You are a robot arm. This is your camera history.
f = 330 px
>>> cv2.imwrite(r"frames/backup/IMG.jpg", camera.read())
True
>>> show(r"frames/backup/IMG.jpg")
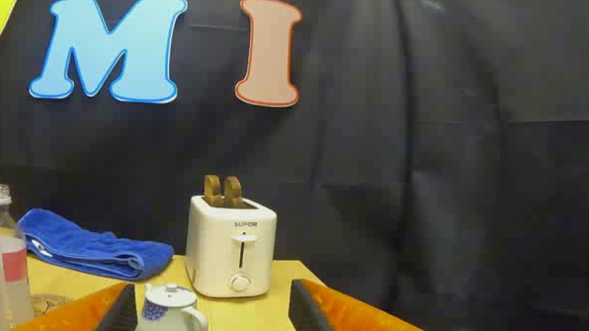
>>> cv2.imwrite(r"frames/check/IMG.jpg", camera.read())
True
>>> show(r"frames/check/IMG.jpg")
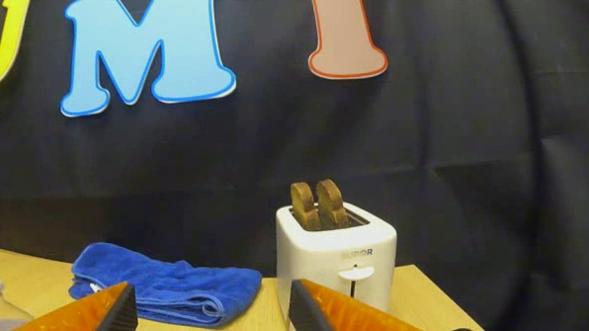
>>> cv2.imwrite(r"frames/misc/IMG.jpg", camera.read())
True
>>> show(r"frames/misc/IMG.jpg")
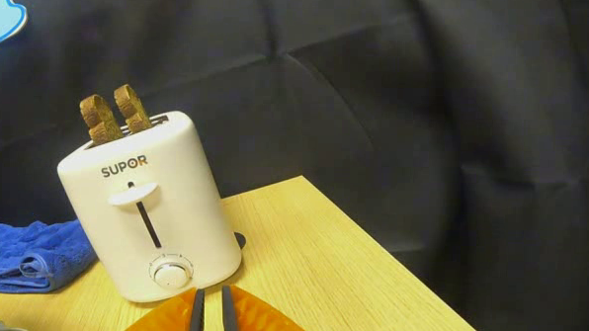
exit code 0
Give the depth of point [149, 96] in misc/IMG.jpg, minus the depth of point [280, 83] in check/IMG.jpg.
-4.6in
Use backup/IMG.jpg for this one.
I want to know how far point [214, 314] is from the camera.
15.3in
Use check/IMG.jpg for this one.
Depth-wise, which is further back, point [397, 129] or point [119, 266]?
point [397, 129]
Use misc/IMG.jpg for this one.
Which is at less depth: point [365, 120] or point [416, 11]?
point [416, 11]
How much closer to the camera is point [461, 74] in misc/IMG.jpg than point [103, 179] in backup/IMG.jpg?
8.9in
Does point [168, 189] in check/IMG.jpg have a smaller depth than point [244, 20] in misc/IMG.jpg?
no
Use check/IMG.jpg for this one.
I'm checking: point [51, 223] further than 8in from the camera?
yes
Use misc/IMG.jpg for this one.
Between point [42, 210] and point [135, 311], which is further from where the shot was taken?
point [42, 210]
